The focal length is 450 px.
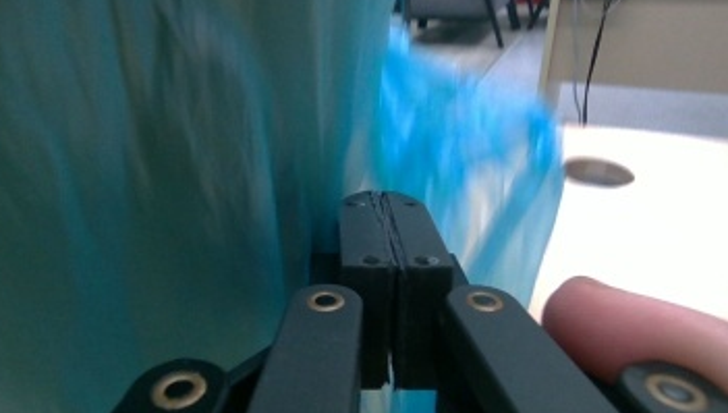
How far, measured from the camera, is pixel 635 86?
54.67 inches

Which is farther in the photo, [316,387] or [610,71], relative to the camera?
[610,71]

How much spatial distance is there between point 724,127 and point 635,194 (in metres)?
2.08

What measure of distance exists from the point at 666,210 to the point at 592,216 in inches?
1.85

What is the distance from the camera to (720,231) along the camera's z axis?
274 mm

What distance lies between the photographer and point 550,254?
26.6 cm

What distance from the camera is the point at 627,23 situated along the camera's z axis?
51.68 inches

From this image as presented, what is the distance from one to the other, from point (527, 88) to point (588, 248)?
7.858ft

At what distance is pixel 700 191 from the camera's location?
0.31 m

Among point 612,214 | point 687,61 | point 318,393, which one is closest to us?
point 318,393

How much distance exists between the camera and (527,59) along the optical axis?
2.90 m

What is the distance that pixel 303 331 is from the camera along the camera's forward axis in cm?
6.3

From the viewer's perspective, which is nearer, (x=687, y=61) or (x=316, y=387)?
(x=316, y=387)

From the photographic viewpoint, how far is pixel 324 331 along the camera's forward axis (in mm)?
63

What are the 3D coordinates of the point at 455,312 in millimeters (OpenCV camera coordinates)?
(14, 16, 68)

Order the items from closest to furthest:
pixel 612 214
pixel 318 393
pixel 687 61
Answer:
1. pixel 318 393
2. pixel 612 214
3. pixel 687 61

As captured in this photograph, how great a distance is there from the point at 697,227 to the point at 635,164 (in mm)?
80

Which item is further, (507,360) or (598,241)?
(598,241)

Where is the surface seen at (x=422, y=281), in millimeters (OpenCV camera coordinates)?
(10, 13, 79)

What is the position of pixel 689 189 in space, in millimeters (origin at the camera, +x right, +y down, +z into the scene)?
(219, -11, 313)

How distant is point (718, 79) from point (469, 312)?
5.287 ft

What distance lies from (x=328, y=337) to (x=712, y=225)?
0.999 feet

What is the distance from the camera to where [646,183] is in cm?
32.3
